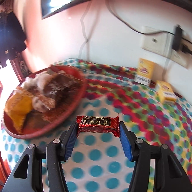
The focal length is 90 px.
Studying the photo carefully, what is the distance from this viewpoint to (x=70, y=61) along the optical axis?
0.434m

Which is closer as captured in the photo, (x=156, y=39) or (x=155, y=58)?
(x=156, y=39)

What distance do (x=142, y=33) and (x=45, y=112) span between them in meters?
0.379

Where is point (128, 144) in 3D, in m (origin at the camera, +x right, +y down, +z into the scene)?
(0.029, 0.043, 0.069)

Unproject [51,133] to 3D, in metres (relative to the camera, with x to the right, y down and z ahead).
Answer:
(-0.103, 0.083, 0.178)

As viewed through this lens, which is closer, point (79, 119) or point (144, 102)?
point (79, 119)

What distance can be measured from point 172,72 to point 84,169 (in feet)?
1.205

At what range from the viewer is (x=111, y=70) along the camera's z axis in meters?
0.338

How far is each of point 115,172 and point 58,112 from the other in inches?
7.59

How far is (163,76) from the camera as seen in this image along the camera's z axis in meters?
0.255

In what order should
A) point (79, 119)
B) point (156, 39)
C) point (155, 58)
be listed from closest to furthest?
1. point (79, 119)
2. point (156, 39)
3. point (155, 58)

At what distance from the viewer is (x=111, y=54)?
0.346m

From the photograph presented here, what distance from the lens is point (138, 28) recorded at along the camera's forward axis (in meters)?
0.210

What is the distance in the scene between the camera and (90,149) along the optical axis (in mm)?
154

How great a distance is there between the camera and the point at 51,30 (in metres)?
0.463

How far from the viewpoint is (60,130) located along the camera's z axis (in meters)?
0.180

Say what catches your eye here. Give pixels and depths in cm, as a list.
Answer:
- red sesame candy bar (98, 124): 10.5 cm

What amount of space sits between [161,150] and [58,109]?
0.776 feet
